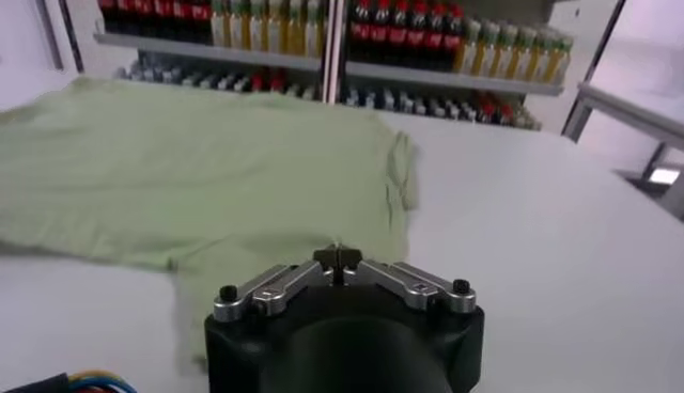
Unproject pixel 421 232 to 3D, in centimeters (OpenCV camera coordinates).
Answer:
(7.7, 3.2, 36.3)

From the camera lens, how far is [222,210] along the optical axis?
13.99 inches

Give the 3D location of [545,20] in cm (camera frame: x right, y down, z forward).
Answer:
(91.3, -82.4, 160.9)

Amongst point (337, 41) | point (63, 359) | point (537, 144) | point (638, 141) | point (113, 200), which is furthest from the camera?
point (638, 141)

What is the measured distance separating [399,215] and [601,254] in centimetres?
21.3

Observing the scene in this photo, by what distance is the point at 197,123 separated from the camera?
1.750ft

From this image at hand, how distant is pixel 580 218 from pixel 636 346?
7.36 inches

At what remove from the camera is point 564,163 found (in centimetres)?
55.6

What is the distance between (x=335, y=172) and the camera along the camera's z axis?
0.449m

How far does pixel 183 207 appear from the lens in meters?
0.352

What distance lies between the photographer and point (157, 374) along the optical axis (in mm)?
211

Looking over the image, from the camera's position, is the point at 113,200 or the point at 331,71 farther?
the point at 331,71

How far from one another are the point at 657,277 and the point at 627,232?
7.6 cm

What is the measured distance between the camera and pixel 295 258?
12.13 inches

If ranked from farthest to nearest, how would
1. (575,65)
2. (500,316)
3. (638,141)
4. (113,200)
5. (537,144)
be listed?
(638,141)
(575,65)
(537,144)
(113,200)
(500,316)

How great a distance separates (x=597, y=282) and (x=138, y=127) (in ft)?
1.917

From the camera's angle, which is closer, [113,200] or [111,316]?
[111,316]

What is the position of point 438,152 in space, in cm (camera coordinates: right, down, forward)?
(14.2, -7.5, 54.5)

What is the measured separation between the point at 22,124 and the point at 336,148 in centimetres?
41.5

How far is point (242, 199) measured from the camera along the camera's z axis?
14.89 inches

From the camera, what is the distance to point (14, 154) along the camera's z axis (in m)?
0.401

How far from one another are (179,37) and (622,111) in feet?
5.166

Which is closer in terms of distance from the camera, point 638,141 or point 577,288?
point 577,288
